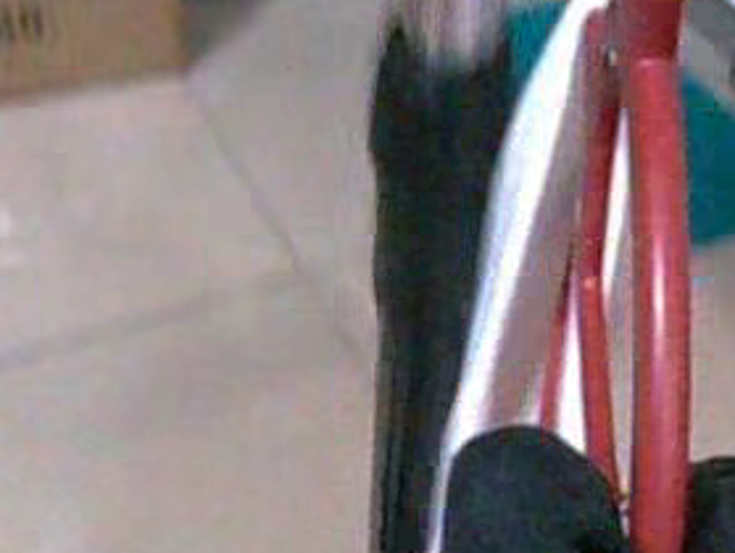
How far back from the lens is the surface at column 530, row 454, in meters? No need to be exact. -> Approx. 0.08 m
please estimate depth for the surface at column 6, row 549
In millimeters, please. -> Approx. 986 mm
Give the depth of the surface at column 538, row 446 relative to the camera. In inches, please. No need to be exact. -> Approx. 3 in
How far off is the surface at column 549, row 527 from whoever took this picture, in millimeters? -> Approx. 72 mm
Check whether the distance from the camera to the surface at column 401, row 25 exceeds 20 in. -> No
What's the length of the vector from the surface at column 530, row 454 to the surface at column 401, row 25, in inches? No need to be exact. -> Approx. 6 in
